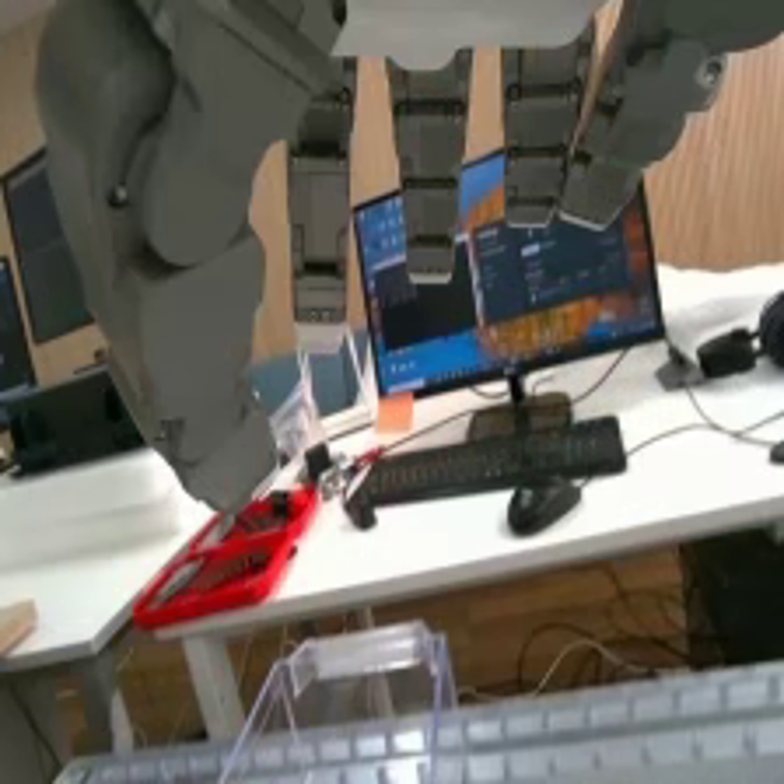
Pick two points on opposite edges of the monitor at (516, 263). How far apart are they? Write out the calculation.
Physical size ≈ 53.6 cm
Edges: (366, 293), (648, 237)
Size in the image = √((648 - 366)² + (293 - 237)²) = 288 px
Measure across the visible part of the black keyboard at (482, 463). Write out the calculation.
Physical size ≈ 43.6 cm
Edges: (366, 479), (622, 444)
Size in the image = √((622 - 366)² + (479 - 444)²) = 258 px
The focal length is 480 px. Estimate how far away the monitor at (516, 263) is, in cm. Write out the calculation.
Distance = focal length · physical size / size in the image = 480 · 53.6 / 288 = 89.3 cm
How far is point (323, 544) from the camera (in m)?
0.749
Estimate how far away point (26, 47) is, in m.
2.723
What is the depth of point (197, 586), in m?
0.712
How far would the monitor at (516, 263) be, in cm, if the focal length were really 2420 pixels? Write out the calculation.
Distance = focal length · physical size / size in the image = 2420 · 53.6 / 288 = 450.4 cm
